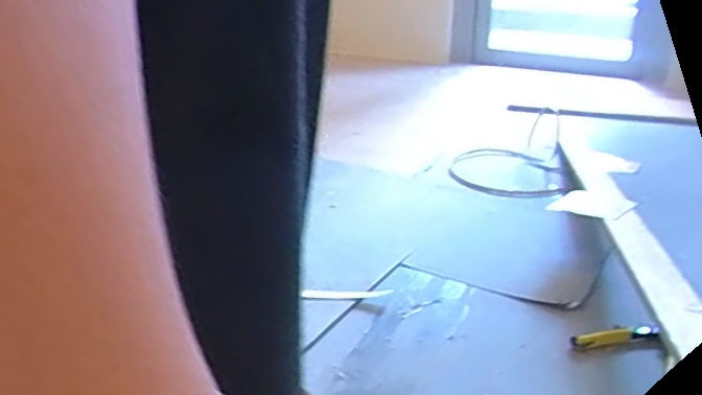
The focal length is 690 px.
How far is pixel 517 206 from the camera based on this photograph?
154.7cm

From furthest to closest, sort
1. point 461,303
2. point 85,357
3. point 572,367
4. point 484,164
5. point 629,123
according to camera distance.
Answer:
point 629,123, point 484,164, point 461,303, point 572,367, point 85,357

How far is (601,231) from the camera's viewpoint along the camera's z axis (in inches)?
48.94

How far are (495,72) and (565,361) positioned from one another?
170.4 centimetres

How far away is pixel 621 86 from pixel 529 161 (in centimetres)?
95.7

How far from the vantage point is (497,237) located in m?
1.46

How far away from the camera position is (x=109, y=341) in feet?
0.31

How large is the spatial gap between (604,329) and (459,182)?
70.1 centimetres

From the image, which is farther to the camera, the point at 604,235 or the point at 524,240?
the point at 524,240

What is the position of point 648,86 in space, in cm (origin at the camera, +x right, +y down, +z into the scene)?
(104.0, -38.9, 241.4)

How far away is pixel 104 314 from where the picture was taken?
0.09 m

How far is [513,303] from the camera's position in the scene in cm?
120.0

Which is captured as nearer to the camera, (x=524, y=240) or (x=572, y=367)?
(x=572, y=367)

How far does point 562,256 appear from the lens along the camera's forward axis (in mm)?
1313

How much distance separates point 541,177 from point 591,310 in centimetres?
63.4

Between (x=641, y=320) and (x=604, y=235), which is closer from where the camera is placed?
(x=641, y=320)

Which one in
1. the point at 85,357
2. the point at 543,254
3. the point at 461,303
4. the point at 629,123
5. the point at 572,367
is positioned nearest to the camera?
the point at 85,357

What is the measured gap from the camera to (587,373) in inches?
40.66

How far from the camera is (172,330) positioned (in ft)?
0.31

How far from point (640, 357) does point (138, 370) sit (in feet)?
3.49

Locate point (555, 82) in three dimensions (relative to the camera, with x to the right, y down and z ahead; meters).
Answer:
(0.763, -0.431, 2.579)

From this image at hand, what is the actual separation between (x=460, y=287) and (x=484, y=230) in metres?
0.26

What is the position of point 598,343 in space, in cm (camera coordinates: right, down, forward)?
(38.4, 22.6, 107.1)
